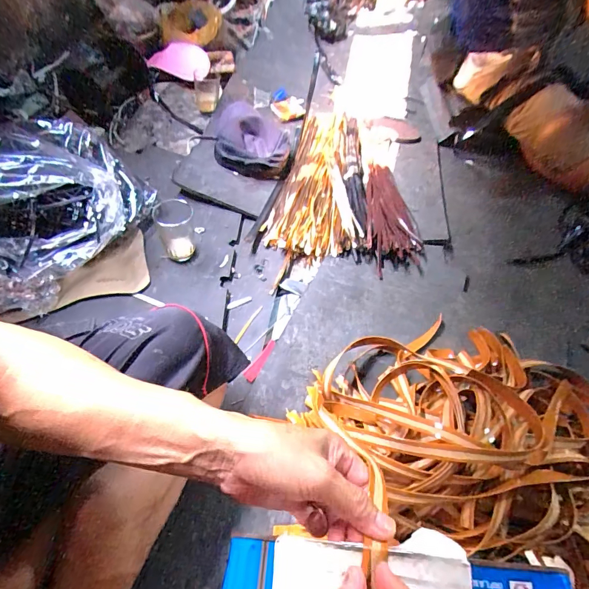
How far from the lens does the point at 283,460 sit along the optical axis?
250 millimetres

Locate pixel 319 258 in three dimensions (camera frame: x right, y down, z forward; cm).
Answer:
(4.9, -7.0, 72.0)

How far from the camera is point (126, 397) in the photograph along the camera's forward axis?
0.926ft

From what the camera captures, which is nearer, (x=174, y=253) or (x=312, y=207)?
(x=174, y=253)

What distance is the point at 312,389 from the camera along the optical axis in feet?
1.79

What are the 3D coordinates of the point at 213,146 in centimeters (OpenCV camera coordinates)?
(-19.2, -35.1, 88.0)

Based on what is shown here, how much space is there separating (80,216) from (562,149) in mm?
1043

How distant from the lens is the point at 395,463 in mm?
411

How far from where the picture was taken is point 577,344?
64.2cm

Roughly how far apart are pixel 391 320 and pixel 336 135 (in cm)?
52.4

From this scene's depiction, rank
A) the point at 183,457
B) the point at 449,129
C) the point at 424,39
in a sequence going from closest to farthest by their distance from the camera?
1. the point at 183,457
2. the point at 449,129
3. the point at 424,39

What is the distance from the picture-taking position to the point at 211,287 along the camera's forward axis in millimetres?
650

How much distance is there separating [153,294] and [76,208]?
0.21 meters

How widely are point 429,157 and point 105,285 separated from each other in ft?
2.59

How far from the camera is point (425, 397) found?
50.1cm

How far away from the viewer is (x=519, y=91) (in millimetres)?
868

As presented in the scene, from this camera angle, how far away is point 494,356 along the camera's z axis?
0.56 m

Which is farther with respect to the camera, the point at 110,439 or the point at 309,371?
the point at 309,371

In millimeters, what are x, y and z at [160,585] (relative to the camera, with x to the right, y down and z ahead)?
(-147, 320, 408)

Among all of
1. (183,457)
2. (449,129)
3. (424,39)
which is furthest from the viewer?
(424,39)

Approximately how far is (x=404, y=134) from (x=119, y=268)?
77.0 centimetres

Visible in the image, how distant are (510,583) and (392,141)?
3.120 feet

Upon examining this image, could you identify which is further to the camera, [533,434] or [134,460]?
[533,434]
